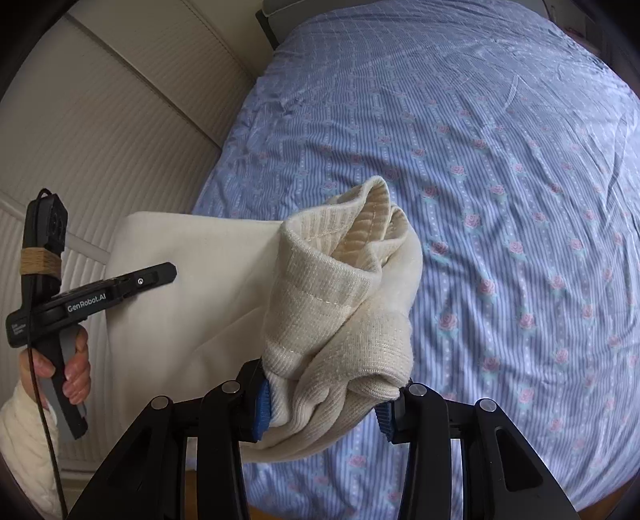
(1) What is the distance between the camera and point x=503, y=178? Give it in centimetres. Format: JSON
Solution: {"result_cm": 25.7}
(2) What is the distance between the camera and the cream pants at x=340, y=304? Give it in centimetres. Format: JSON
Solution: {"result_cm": 8.3}
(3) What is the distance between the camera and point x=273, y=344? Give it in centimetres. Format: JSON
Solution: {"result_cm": 8.7}
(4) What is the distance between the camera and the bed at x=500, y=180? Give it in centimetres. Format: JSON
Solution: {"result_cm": 25.8}
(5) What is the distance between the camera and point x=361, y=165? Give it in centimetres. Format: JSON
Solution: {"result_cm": 36.1}
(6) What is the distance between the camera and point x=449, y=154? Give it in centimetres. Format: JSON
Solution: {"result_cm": 30.1}
